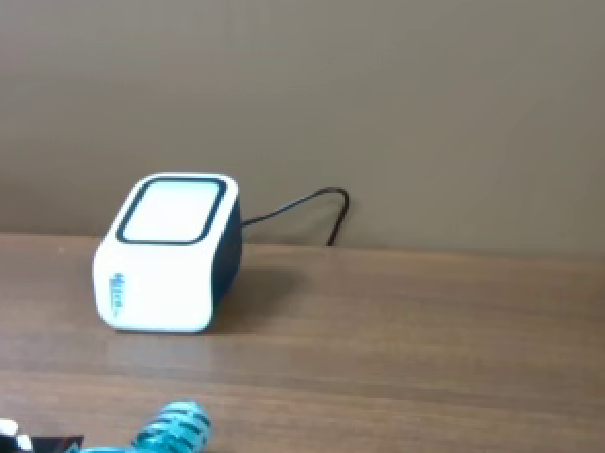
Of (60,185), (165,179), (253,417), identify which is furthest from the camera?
(60,185)

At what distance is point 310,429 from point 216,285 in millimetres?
154

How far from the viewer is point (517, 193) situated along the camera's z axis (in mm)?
583

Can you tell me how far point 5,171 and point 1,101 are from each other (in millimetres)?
70

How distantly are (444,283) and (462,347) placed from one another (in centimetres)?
9.9

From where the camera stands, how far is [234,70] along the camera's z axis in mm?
610

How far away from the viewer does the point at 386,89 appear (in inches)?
22.82

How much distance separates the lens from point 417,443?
372 mm

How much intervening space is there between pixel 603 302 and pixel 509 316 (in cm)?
8.3

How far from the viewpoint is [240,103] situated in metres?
0.62

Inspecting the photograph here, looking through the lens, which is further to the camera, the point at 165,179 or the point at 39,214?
the point at 39,214

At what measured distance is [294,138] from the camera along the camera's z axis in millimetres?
620

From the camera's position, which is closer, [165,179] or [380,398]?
[380,398]

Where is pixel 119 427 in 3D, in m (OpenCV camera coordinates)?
(-0.107, 0.121, 0.414)

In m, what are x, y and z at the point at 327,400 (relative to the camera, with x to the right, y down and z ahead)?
(0.016, 0.110, 0.418)

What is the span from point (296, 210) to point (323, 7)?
0.19 m

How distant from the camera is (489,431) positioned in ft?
1.23

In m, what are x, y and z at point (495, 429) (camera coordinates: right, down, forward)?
(0.114, 0.120, 0.376)

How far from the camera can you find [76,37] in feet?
2.09

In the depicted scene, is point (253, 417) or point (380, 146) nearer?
point (253, 417)

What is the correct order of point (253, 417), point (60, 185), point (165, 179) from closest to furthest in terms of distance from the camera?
point (253, 417)
point (165, 179)
point (60, 185)

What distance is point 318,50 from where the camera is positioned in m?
0.58

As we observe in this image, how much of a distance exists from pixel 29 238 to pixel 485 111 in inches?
18.08
